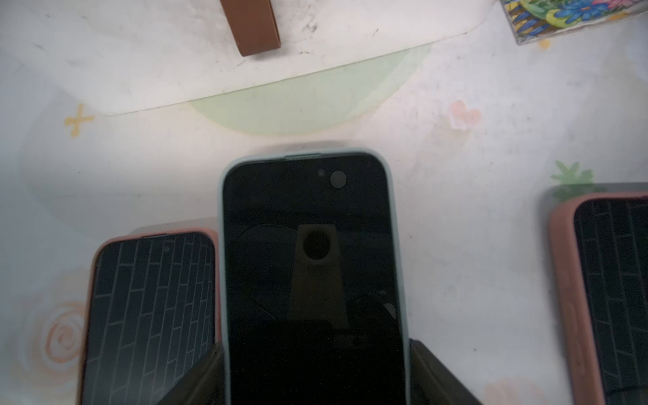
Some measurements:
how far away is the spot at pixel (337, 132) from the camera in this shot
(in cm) Maybe 12.9 centimetres.
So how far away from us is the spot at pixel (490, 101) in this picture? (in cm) Estimated at 12.2 centimetres.
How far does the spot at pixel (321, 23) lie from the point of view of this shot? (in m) 0.112 metres.
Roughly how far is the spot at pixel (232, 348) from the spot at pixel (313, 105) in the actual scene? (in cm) I get 12.3 centimetres.
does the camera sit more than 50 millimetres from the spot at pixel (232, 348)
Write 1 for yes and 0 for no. 1
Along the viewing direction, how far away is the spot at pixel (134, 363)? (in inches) It's roughly 4.3 inches from the lens.
